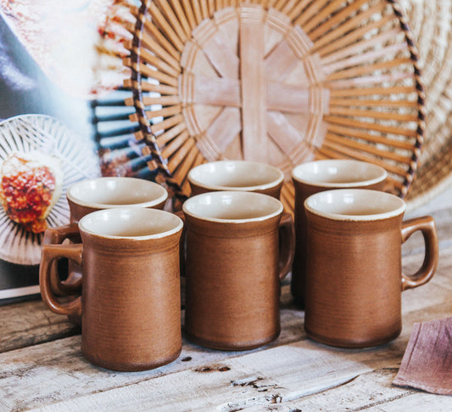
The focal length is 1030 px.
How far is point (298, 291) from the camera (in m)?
0.979
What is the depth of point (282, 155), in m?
1.088
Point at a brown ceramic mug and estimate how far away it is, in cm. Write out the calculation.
Pixel: (125, 286)
Endpoints: (118, 208), (131, 369)
Span in pixels = √((131 − 118)² + (369 − 208)²) = 162 px
Physical span ≈ 13.0 cm
Distance = focal length × physical span ÷ span in pixels = 1030 × 13.0 ÷ 162 = 82.7 cm
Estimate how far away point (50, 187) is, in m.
0.992
